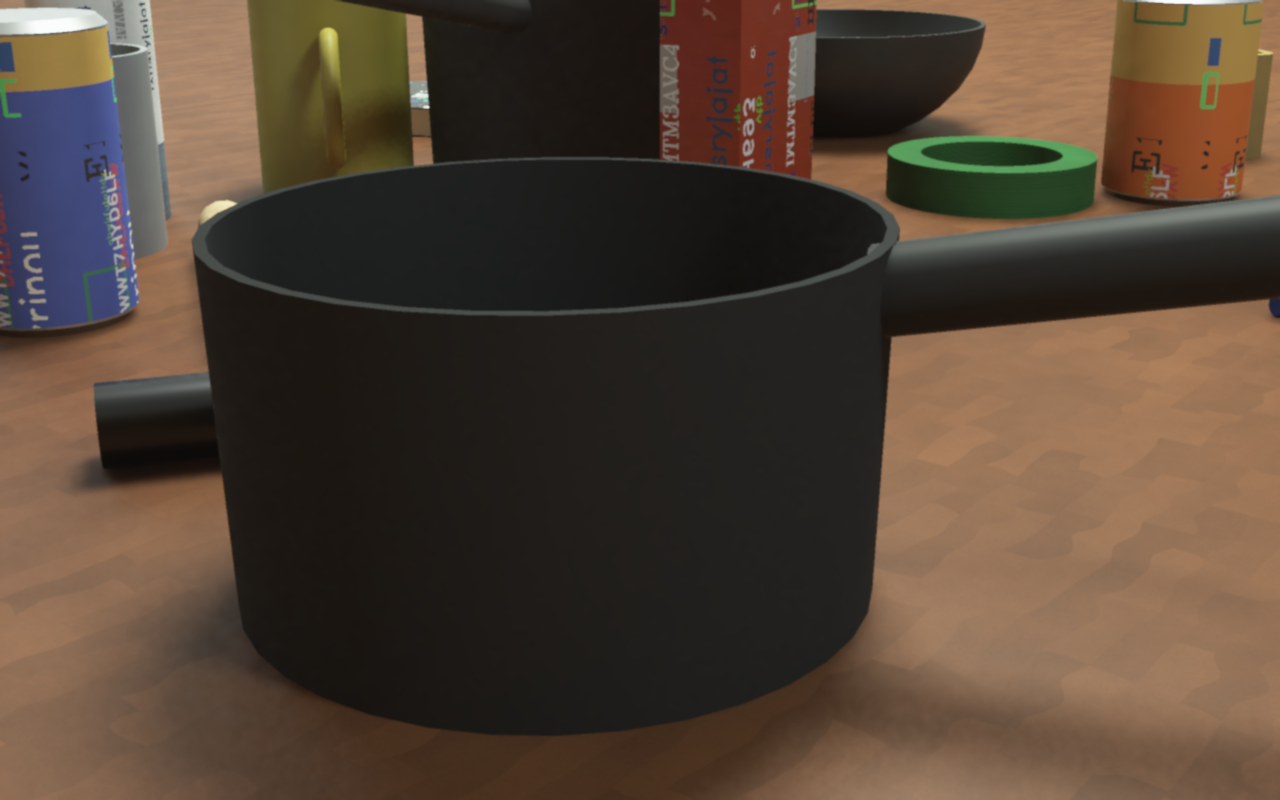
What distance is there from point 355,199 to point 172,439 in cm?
10.2

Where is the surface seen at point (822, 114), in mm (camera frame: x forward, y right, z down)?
(1022, 118, -184)

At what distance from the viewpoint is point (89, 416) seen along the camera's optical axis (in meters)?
0.539

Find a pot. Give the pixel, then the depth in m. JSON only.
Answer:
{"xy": [602, 437], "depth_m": 0.319}

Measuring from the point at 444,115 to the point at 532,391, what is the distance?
0.581 m

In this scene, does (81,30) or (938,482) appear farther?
(81,30)

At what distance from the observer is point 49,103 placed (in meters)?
0.599

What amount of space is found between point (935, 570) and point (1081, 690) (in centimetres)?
6.7

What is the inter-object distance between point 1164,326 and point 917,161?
0.240m

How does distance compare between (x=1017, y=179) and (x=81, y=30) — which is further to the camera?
(x=1017, y=179)

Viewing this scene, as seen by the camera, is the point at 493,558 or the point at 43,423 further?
the point at 43,423

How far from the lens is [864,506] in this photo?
37.4 centimetres

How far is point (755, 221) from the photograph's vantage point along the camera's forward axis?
1.475 feet

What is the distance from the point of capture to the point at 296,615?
1.167 feet

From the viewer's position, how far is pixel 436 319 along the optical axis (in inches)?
12.23

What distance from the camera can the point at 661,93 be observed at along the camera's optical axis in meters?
0.730

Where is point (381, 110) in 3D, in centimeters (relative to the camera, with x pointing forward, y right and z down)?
(86.5, -14.1, -15.8)

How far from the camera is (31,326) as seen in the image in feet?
2.040
